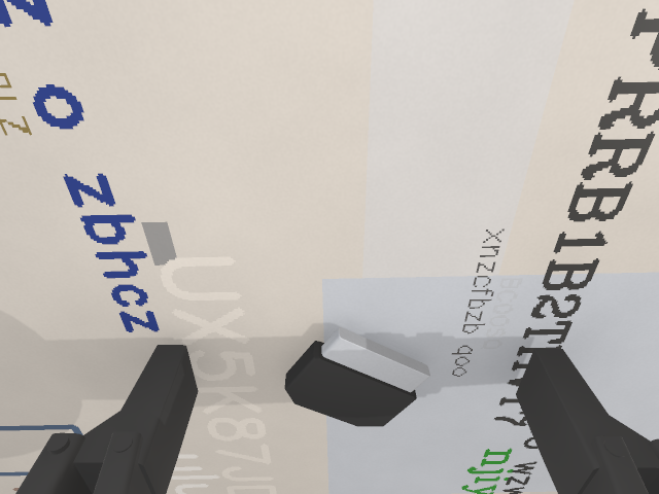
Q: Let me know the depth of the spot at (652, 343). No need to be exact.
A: 5 inches
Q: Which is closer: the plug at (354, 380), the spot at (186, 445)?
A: the plug at (354, 380)
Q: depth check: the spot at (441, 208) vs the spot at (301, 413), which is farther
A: the spot at (301, 413)
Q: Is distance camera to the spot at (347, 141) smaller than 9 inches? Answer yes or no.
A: yes
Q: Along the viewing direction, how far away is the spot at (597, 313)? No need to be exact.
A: 5 inches
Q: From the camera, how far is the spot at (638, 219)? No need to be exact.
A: 4 inches
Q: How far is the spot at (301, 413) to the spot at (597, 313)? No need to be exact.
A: 4 inches
